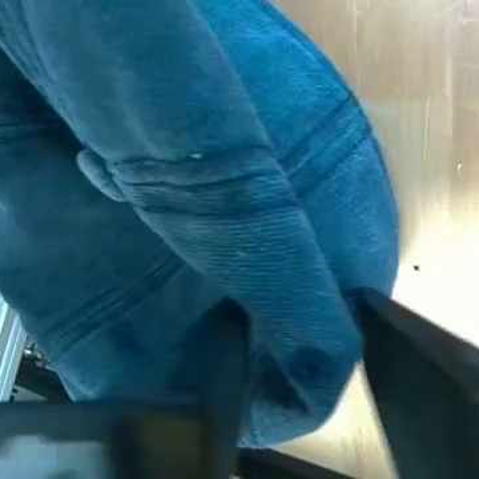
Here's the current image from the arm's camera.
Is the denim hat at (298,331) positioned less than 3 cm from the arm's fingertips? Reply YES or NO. YES
